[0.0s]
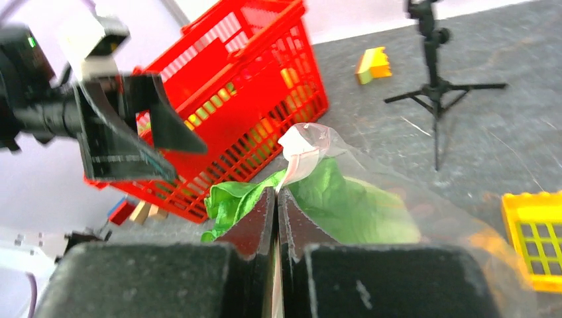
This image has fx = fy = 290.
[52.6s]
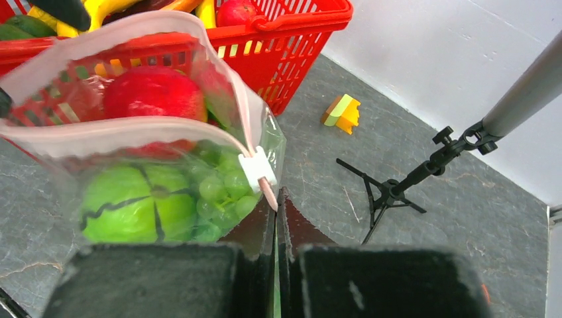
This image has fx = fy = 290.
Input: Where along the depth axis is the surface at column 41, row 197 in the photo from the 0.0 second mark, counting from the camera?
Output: 73.8 cm.
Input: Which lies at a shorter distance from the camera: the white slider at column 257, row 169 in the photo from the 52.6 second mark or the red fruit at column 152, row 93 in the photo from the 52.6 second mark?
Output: The white slider.
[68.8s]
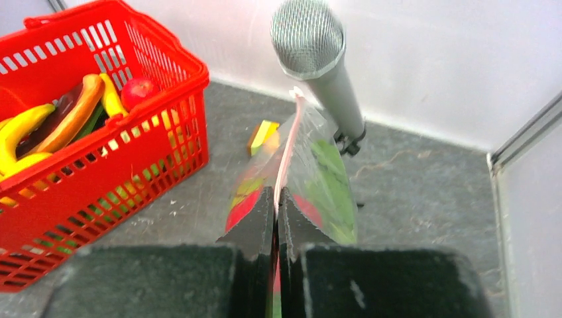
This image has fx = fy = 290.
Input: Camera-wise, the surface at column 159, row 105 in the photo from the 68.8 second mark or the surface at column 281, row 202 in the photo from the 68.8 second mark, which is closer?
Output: The surface at column 281, row 202 in the photo from the 68.8 second mark.
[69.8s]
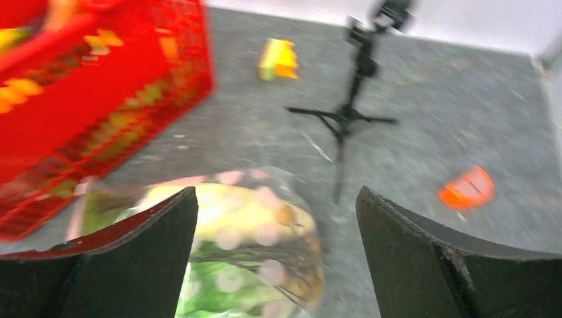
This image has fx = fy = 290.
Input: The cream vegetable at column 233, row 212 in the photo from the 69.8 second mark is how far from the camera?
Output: 30.2 cm.
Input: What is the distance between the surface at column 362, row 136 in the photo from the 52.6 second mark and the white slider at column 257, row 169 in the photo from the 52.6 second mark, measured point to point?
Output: 51.2 cm.
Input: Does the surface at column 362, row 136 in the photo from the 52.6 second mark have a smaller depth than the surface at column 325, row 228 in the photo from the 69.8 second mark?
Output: No.
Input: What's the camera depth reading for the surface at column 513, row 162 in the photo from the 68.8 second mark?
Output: 61.2 cm.
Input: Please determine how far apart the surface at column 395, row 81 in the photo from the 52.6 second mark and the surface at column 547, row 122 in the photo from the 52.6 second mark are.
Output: 29.6 cm.
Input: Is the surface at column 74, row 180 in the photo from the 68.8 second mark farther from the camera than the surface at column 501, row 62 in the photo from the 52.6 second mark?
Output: No.
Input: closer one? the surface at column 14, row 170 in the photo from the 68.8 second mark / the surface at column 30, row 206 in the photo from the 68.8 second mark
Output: The surface at column 30, row 206 in the photo from the 68.8 second mark.
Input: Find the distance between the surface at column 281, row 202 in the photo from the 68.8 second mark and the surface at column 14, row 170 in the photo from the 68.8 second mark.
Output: 50.5 cm.
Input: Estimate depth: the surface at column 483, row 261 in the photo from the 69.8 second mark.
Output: 5.7 cm.
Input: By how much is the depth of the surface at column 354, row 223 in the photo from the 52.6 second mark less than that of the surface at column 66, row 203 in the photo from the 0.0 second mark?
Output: 30.0 cm.
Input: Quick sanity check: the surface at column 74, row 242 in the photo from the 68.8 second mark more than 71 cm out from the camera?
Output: No.
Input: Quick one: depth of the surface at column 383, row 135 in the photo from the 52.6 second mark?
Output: 61.0 cm.
